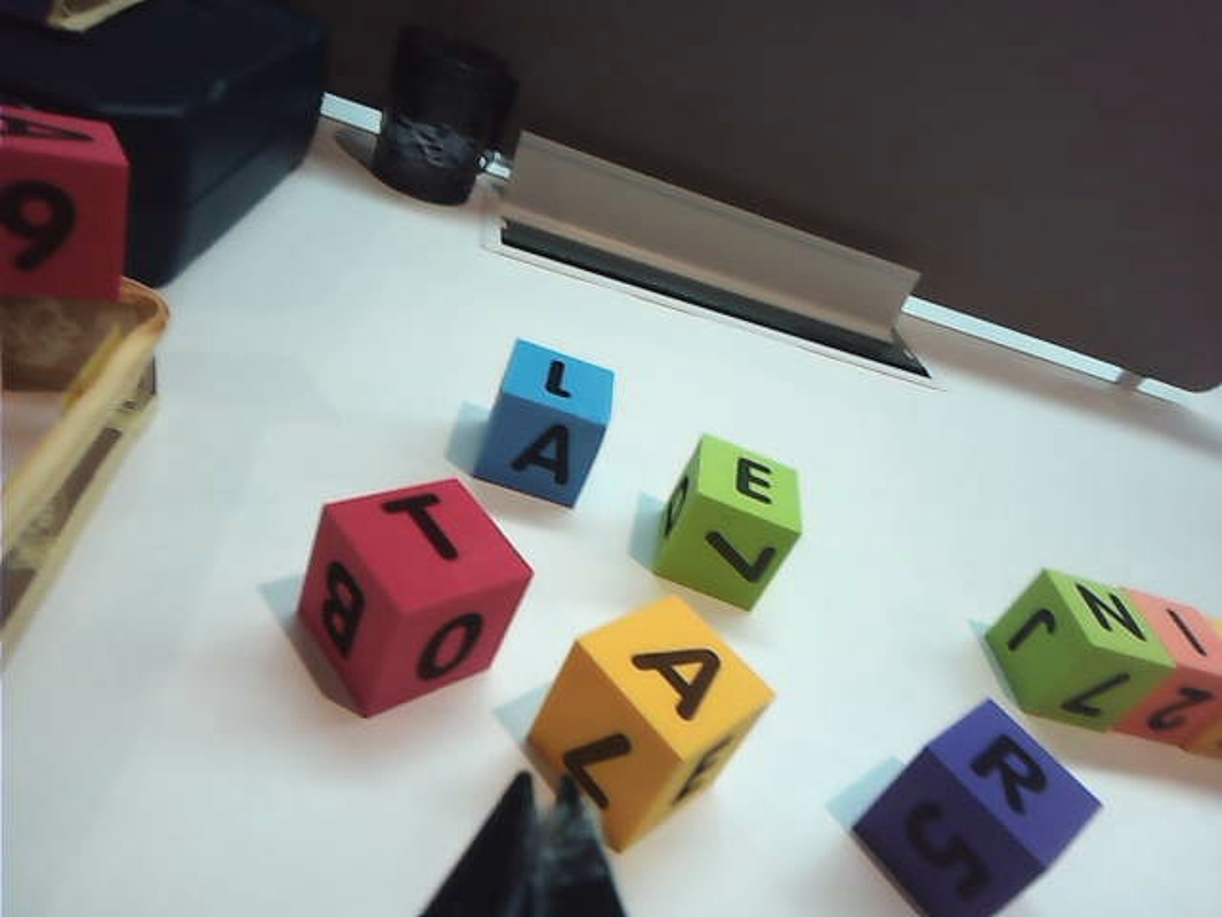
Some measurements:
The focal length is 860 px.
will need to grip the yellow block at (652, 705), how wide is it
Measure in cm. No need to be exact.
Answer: 7
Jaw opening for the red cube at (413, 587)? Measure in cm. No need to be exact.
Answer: 7
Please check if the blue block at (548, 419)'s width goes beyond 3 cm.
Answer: Yep.
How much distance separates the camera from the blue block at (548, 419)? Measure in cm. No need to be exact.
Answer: 38
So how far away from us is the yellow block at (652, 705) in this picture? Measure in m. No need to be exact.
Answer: 0.26
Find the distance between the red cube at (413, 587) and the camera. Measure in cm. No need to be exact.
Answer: 26
